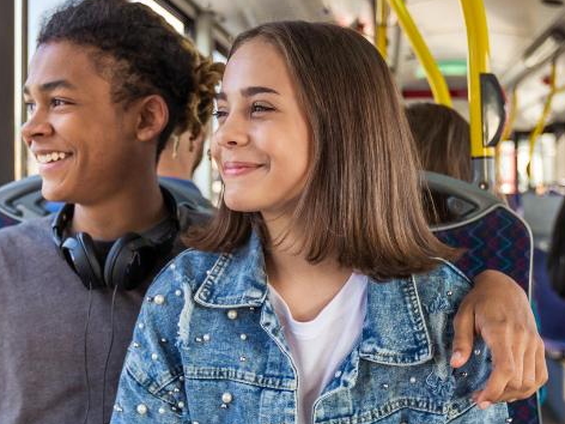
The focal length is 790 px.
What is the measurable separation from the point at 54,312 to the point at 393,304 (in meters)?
0.64

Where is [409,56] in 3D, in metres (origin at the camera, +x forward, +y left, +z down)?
(6.80, -1.08, -1.32)

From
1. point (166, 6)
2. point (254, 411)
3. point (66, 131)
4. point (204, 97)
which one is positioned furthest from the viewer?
point (166, 6)

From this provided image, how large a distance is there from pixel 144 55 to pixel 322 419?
83cm

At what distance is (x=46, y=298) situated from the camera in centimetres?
143

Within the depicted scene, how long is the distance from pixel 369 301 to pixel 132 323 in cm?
48

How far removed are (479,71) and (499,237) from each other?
19.6 inches

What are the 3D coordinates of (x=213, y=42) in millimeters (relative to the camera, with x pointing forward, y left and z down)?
(5049, 446, -1093)

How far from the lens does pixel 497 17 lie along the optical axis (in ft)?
17.1

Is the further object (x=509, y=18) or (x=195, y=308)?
(x=509, y=18)

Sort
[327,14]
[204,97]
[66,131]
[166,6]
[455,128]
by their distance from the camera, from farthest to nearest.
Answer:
[327,14], [166,6], [455,128], [204,97], [66,131]

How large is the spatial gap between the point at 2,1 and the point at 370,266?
1.73m

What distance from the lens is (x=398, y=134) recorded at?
1.24 m

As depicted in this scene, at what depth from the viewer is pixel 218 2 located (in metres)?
4.55

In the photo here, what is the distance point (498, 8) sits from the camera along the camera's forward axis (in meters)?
4.95

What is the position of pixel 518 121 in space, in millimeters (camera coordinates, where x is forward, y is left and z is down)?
(10578, -3083, -1184)

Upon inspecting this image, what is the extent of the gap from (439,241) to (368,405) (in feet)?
1.09

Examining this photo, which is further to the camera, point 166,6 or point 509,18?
point 509,18

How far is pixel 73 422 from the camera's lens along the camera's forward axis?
136 cm

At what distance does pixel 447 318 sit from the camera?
3.84ft

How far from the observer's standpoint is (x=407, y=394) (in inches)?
44.8

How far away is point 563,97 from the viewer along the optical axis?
775 cm

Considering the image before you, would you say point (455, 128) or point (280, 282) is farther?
point (455, 128)
